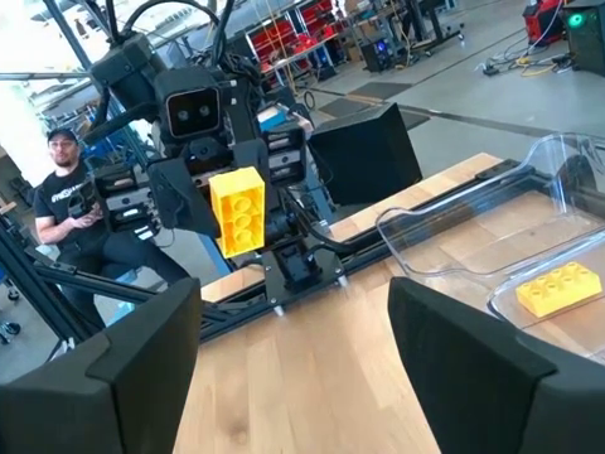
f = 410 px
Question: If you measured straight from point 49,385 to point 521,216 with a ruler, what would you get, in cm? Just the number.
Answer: 61.8

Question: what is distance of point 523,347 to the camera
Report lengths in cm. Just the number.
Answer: 7.0

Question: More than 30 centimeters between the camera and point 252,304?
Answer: Yes.

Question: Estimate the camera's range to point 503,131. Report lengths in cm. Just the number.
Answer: 277.9

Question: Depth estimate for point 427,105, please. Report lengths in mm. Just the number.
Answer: 3961

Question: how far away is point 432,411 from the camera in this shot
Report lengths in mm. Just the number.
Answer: 88

